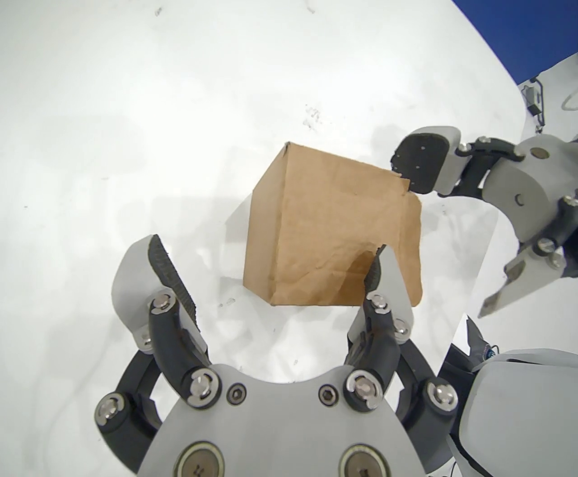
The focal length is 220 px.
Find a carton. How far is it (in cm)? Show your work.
Position in the image: (324, 212)
Opposite edges: (332, 154), (332, 305)
Apparent span = 305 - 154 = 151 px
Physical span ≈ 7.9 cm
Depth = focal length · physical span / apparent span = 220 · 7.9 / 151 = 11.5 cm
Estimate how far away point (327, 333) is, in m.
0.193
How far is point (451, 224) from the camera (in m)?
0.257
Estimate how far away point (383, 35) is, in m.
0.253
